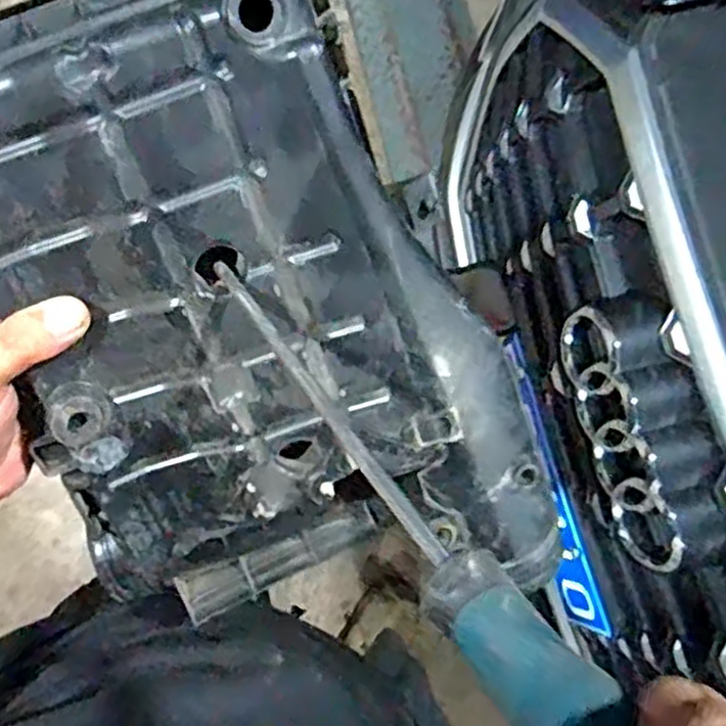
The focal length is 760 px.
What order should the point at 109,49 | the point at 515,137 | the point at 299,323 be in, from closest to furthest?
the point at 109,49 → the point at 299,323 → the point at 515,137

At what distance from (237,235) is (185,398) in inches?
3.31

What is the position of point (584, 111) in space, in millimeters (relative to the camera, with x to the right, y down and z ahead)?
(245, -284, 858)

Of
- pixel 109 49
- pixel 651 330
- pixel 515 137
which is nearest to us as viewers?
pixel 109 49

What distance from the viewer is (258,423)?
0.361m

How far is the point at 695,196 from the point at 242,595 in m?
0.617

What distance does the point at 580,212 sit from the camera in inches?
33.79

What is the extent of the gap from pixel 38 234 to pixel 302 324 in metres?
0.121

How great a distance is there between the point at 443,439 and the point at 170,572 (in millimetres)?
188

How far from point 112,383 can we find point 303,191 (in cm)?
12.8

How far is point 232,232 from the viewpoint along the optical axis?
31.6 cm

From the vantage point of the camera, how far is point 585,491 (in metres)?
0.938

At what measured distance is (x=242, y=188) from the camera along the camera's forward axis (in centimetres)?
30.7

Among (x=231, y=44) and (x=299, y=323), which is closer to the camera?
(x=231, y=44)

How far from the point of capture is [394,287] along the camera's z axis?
33.3 cm

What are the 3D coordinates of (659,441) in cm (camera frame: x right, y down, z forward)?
(29.6, 7.7, 80.3)

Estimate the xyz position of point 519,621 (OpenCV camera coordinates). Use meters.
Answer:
(0.034, 0.056, 0.174)

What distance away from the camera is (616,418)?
83.2cm

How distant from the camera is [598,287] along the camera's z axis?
0.846 m

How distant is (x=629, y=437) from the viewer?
81.6cm

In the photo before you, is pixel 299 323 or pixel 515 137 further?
pixel 515 137

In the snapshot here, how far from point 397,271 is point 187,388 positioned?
0.111 meters

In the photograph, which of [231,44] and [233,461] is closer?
[231,44]
